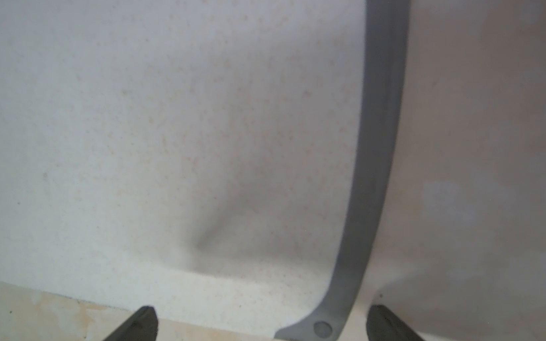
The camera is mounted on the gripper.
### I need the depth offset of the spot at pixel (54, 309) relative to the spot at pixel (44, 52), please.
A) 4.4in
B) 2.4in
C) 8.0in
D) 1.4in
B

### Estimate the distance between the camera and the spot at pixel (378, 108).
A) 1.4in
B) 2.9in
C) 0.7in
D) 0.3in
B

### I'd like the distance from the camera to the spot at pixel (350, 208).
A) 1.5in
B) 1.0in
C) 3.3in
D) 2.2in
C

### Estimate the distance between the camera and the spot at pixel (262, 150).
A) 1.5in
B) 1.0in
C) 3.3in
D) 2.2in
C

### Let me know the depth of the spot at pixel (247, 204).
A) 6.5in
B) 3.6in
B

